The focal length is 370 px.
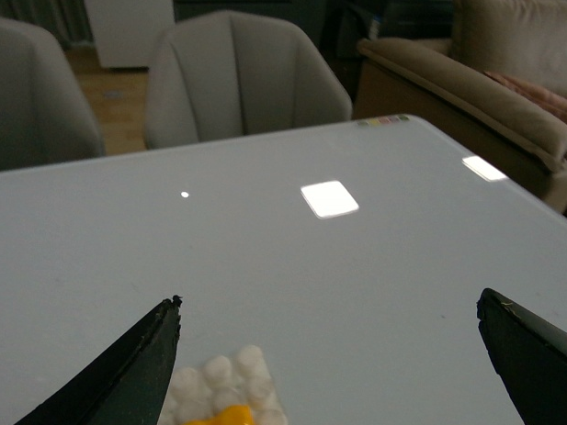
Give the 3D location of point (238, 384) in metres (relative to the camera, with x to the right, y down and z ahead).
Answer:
(-0.042, 0.160, 0.338)

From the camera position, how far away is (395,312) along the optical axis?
0.436 m

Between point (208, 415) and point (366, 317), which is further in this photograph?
point (366, 317)

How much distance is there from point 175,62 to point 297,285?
2.081ft

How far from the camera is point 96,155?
738 mm

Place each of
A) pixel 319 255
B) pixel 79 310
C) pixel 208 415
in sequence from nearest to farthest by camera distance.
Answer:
pixel 208 415, pixel 79 310, pixel 319 255

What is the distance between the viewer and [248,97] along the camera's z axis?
957mm

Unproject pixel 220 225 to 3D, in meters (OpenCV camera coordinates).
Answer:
(-0.093, 0.019, 0.542)

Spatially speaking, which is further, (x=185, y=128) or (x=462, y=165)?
(x=185, y=128)

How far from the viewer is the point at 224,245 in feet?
1.670

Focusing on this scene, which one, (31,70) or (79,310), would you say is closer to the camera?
(79,310)

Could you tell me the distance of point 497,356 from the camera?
0.091 meters

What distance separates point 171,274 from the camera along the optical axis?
46.1 centimetres

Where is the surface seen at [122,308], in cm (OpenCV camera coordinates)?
(-18.4, 11.1, 41.8)

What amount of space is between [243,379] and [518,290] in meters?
0.380

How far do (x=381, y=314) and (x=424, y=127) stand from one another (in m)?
0.579

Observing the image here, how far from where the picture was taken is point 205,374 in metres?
0.330

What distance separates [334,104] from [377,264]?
1.938 ft

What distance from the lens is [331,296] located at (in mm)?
449

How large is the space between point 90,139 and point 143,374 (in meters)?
0.761

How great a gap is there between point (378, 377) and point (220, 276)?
218mm

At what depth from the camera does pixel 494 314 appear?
3.58 inches

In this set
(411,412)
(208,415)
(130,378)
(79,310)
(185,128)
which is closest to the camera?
(130,378)
